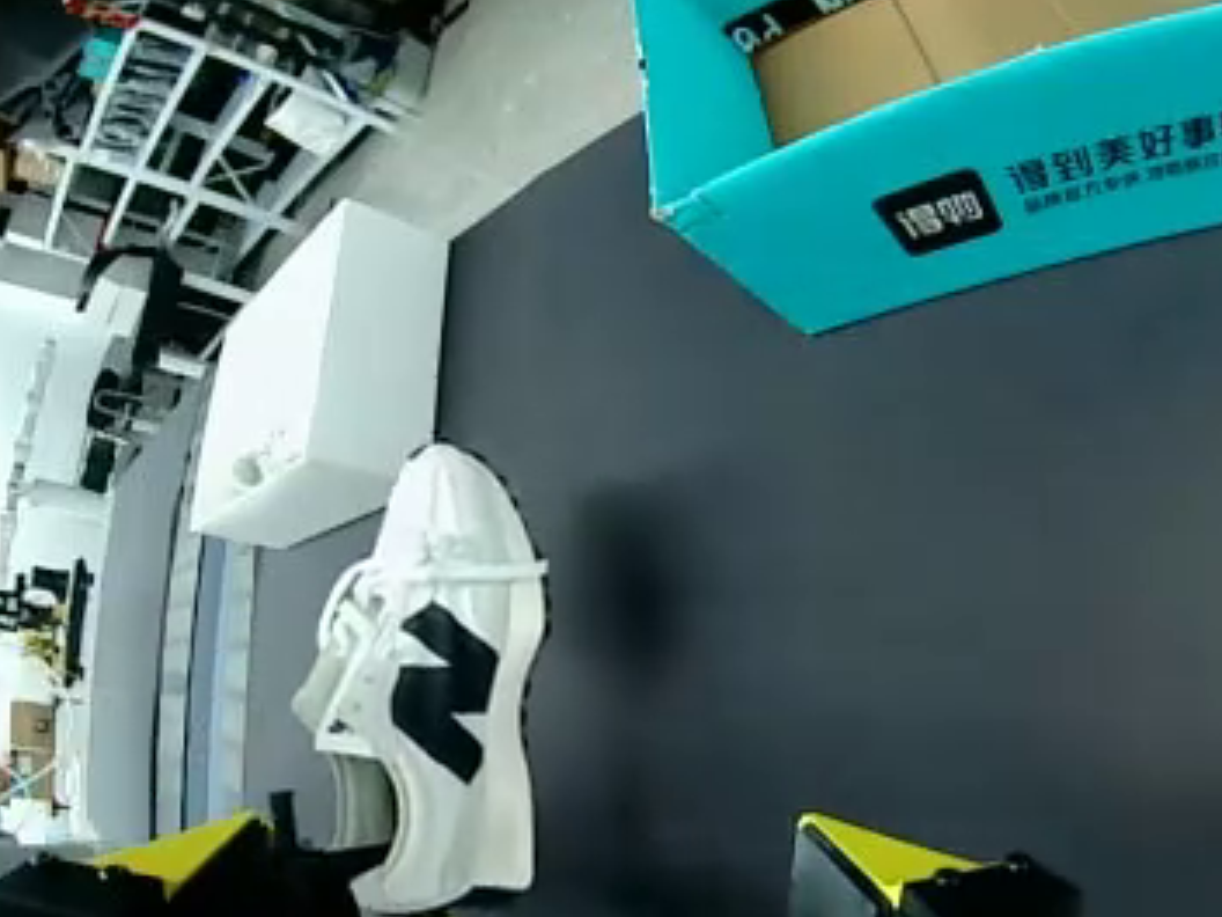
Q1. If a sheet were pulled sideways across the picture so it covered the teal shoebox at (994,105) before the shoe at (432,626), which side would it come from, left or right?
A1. Right.

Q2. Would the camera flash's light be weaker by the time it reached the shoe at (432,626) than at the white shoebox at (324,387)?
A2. No.

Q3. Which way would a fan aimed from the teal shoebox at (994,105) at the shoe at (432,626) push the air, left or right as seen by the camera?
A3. Left.

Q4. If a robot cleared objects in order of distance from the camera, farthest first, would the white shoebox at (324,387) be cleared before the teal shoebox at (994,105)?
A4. Yes.

